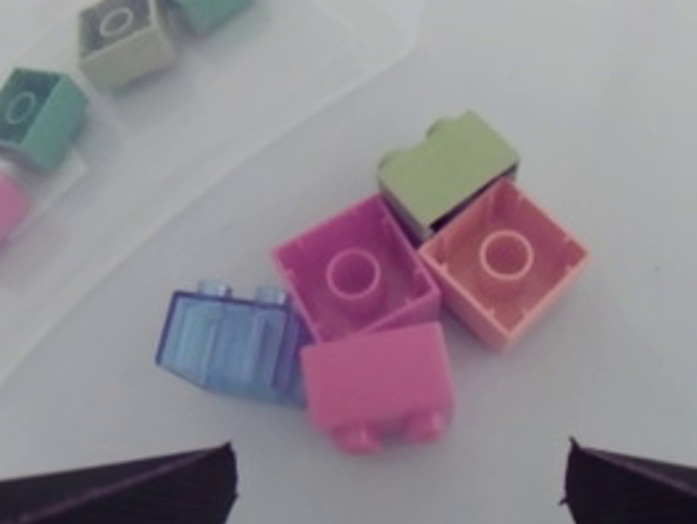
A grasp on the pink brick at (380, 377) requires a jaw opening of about 31 millimeters.
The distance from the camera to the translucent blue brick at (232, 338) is 136 millimeters.
